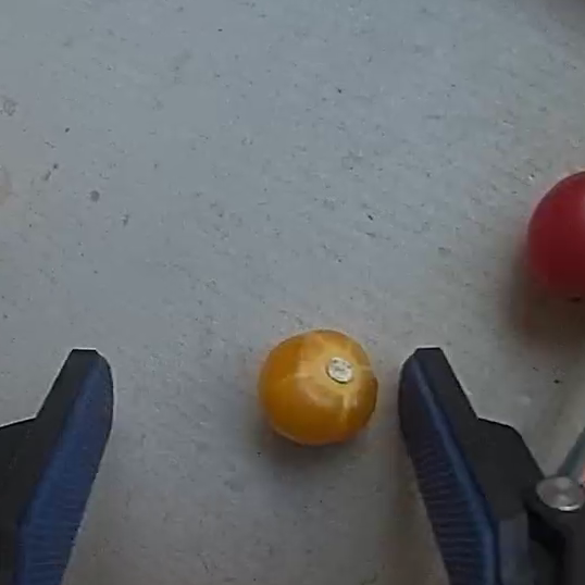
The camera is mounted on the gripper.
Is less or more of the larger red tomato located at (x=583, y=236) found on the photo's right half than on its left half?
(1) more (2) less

(1)

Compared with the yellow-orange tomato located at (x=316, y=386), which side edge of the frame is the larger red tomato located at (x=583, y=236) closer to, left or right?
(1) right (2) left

(1)

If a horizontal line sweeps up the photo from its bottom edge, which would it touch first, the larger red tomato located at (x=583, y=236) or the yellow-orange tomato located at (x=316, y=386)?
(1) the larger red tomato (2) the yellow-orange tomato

(2)

